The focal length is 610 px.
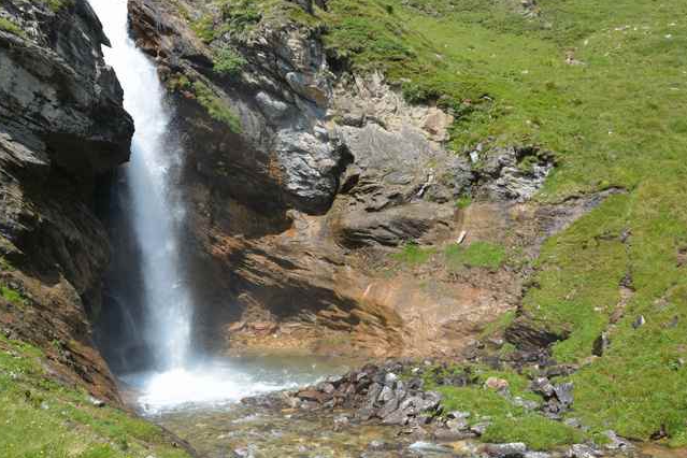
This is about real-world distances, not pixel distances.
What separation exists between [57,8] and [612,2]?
5373 cm

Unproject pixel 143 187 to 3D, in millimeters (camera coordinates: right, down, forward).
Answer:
(-11763, -2444, 36024)

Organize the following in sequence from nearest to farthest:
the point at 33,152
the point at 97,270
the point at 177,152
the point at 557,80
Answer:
the point at 33,152
the point at 97,270
the point at 177,152
the point at 557,80

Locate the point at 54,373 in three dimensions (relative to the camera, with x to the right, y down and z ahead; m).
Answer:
(-8.09, 4.04, 17.30)

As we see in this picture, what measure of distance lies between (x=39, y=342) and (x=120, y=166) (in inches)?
706

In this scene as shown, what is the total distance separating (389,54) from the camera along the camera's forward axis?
40.8m

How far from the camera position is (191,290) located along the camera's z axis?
37625mm

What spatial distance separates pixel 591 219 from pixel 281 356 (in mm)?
18473

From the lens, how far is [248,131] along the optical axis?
36.5 metres

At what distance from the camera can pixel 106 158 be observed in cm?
3084

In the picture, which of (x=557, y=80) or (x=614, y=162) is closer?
(x=614, y=162)

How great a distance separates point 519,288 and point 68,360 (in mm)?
20746

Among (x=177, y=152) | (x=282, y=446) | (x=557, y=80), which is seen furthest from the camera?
(x=557, y=80)

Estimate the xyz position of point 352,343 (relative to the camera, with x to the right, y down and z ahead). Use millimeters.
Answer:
(489, 6458, 34674)

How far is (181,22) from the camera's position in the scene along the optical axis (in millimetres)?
38701

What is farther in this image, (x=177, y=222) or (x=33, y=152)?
(x=177, y=222)

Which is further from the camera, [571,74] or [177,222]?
[571,74]

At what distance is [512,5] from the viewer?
6483cm

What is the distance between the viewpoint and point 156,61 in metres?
36.9

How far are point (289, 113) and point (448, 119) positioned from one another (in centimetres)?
1008

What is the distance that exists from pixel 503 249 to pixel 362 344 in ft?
30.6

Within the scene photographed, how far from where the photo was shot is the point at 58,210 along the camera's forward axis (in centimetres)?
2737

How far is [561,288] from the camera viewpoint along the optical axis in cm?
2898
